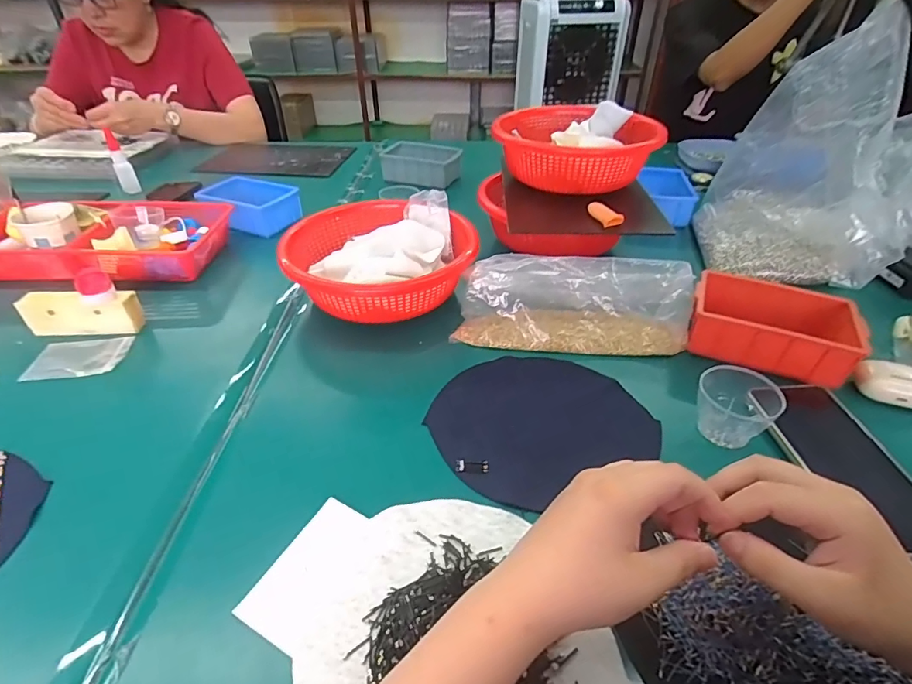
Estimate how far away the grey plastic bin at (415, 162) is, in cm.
92.7
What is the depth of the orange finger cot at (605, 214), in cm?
58.4
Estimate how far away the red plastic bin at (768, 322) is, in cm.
50.1
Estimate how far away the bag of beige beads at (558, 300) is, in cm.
52.6
